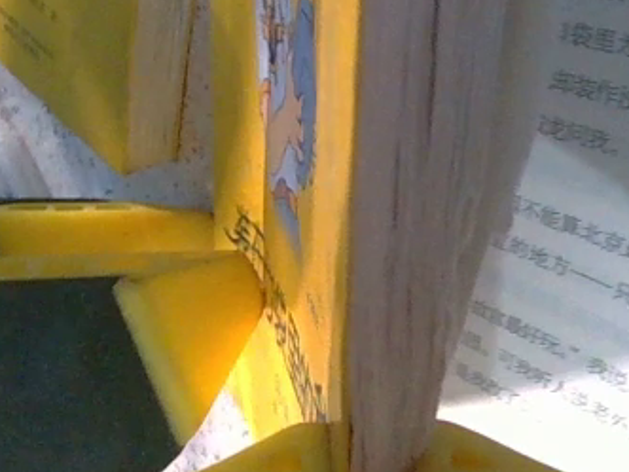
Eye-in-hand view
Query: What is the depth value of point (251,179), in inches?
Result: 6.4 inches.
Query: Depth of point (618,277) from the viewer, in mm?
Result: 133 millimetres.
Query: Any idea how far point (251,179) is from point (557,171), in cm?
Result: 6.5 centimetres.
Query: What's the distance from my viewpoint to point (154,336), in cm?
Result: 13.9 centimetres.
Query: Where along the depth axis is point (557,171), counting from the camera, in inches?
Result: 5.3 inches.
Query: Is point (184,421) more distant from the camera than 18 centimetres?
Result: No.
